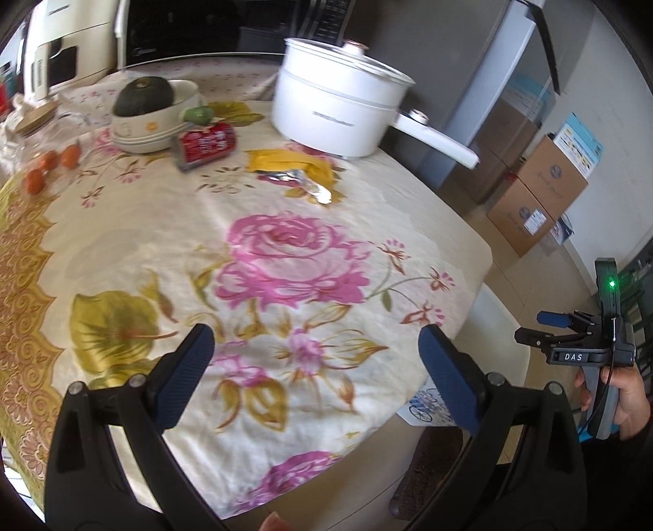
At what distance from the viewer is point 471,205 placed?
1097 mm

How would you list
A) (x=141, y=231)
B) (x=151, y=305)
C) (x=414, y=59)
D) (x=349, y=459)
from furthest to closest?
(x=414, y=59) > (x=349, y=459) > (x=141, y=231) > (x=151, y=305)

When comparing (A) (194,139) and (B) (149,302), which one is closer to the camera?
(B) (149,302)

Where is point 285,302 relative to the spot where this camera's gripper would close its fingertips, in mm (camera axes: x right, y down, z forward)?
(-27, 7, 101)

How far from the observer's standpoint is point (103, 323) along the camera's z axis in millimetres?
162

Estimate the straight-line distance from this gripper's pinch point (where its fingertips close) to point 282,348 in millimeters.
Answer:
92

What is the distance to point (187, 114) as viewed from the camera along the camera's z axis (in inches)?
11.04

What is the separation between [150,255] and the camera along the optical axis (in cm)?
21.9

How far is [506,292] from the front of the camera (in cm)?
82.9

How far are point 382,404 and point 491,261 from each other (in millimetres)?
341

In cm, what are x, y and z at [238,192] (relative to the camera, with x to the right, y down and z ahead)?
(-9.6, -8.1, 29.9)

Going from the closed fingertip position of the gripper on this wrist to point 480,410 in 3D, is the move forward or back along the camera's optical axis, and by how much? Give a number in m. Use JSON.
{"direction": "back", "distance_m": 0.075}

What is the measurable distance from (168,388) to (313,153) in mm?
403

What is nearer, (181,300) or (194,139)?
(181,300)

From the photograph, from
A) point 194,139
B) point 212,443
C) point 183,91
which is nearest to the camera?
point 212,443

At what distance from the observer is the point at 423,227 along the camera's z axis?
0.36m

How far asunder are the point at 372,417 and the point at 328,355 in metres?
0.07

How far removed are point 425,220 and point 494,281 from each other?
2.425 feet

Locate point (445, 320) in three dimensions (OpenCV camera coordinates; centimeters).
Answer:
(15.5, 7.5, 26.4)

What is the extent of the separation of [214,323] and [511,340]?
539 millimetres

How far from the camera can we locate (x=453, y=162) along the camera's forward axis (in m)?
0.49

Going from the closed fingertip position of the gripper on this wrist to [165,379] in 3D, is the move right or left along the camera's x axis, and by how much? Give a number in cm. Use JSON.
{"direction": "left", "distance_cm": 5.0}

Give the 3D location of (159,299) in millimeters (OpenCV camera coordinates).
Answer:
(-144, 39, 198)

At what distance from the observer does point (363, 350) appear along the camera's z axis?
21.9 cm

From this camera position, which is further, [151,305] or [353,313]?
[353,313]

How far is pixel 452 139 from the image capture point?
417mm

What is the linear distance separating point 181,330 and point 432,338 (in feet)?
0.63
